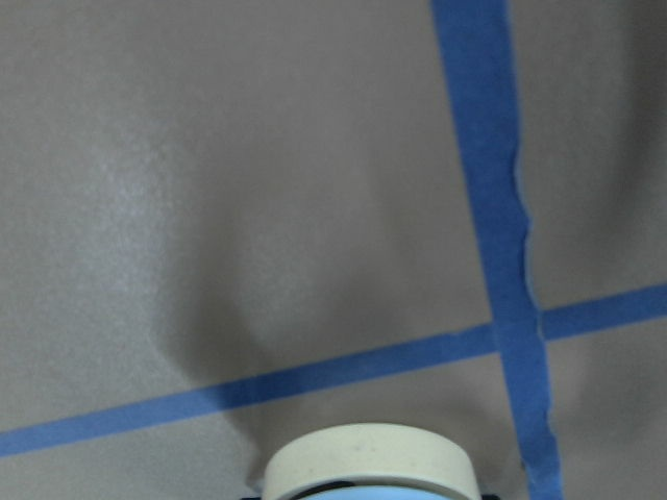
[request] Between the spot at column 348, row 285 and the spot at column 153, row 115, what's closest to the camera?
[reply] spot at column 153, row 115
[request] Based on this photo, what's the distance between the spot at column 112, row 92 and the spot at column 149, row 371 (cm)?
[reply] 7.7
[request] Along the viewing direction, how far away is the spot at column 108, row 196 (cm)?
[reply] 9.9
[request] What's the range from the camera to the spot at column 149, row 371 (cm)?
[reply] 13.2
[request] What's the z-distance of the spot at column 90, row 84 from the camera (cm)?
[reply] 8.5
